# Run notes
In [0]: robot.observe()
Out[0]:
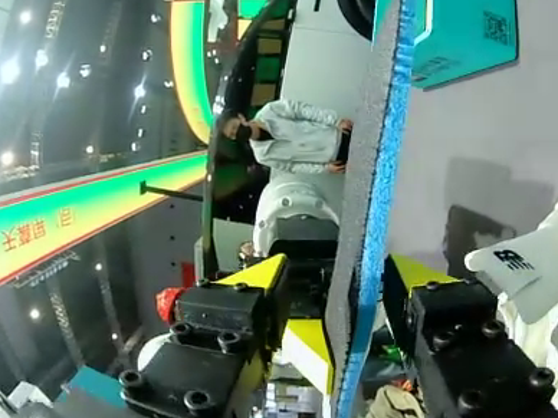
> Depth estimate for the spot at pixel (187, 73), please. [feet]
19.3 ft
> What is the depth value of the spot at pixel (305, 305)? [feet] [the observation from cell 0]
0.7 ft
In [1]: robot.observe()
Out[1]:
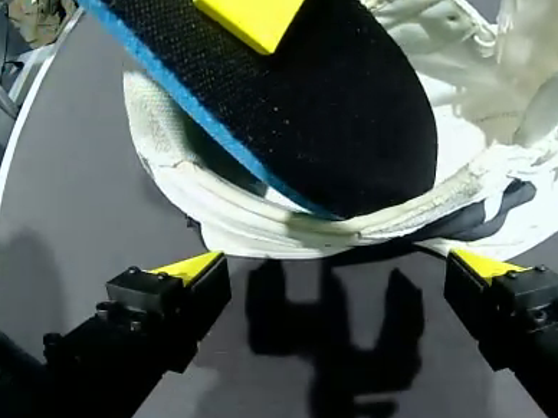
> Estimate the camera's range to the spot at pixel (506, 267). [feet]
0.3 ft
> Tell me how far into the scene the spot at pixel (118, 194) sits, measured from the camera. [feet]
0.7 ft
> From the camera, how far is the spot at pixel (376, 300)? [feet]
0.5 ft
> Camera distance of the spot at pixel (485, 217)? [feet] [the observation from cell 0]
1.2 ft
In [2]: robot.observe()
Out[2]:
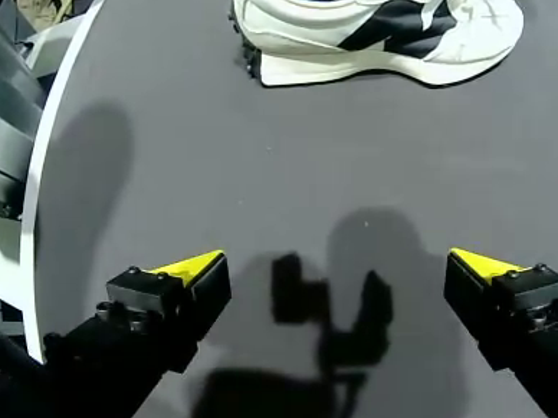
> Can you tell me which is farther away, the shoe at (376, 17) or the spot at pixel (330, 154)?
the spot at pixel (330, 154)
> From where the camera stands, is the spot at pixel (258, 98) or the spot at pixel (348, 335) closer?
the spot at pixel (348, 335)
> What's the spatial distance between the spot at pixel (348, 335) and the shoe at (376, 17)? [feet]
0.8 ft
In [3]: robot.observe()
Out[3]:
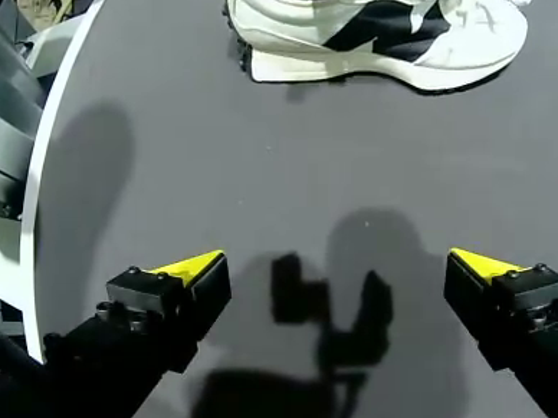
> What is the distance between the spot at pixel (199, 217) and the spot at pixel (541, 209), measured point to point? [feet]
1.0 ft
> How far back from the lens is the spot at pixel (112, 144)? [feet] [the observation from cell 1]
0.7 ft
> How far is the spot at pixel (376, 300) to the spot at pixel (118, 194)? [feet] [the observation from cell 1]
0.6 ft
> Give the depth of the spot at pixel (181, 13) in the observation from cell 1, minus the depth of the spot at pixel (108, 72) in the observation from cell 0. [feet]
-16.0 ft
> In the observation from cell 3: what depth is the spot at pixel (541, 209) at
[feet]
0.7 ft
